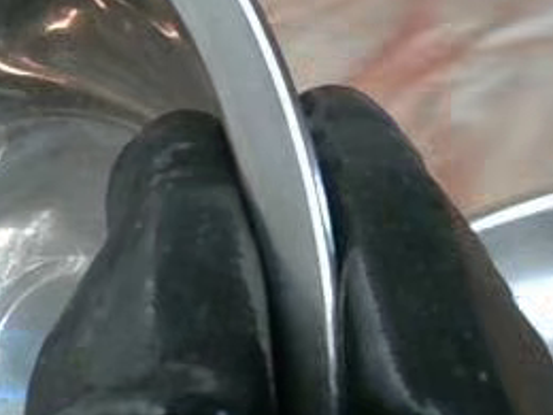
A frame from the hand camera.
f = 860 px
100 mm: is the surface at x=77, y=305 farther than that from the camera? Return a boolean.
Answer: false
If you measured straight from the surface at x=503, y=75 to the surface at x=192, y=24 with a ruler, what would you get, in mm?
Answer: 337 mm
If I'm looking through this camera, how far away is the surface at x=192, y=24, in mm?
Answer: 73 mm
Work out how far the surface at x=392, y=90 is from the camera's viewpoint. (in mm)
Answer: 419 mm
Compute the norm of the vector from the surface at x=77, y=305 to the surface at x=543, y=273. (in mm)
Answer: 176 mm
How far does the surface at x=543, y=273 lie from the point of view of this shot, in mm?
Answer: 218 mm
Quick one: depth of the surface at x=503, y=75, in mm?
Answer: 390 mm
Along the viewing direction, how far away is the surface at x=84, y=233, in mm?
Answer: 128 mm
